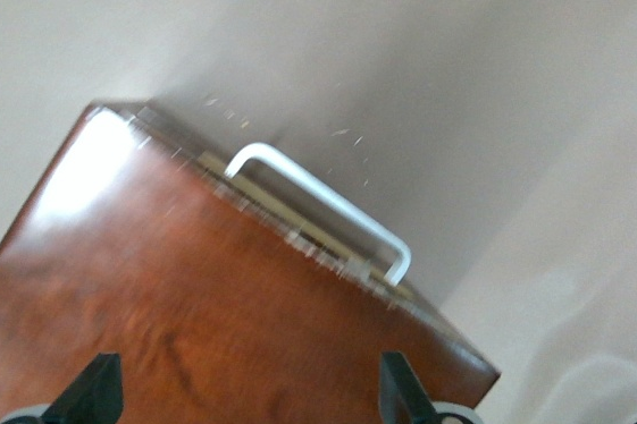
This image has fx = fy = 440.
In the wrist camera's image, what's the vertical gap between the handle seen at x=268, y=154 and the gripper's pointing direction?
up by 0.088 m
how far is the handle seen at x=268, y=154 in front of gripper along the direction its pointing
roughly 0.320 m
